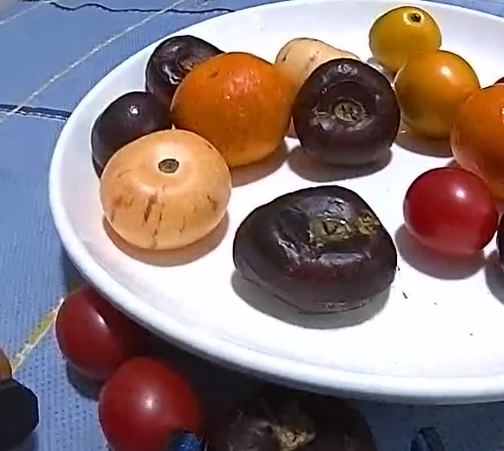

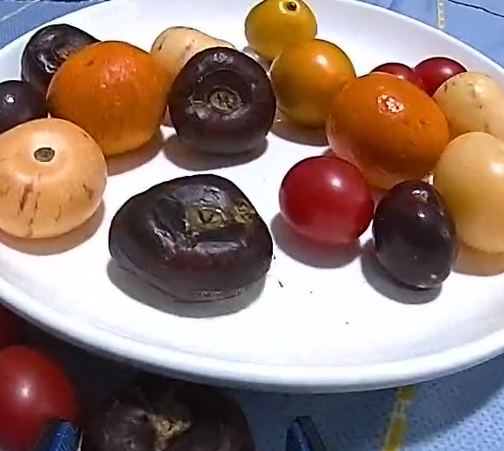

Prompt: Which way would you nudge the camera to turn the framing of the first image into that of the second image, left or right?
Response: right

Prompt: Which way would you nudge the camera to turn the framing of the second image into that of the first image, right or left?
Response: left

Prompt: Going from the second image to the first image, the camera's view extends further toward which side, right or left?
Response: left

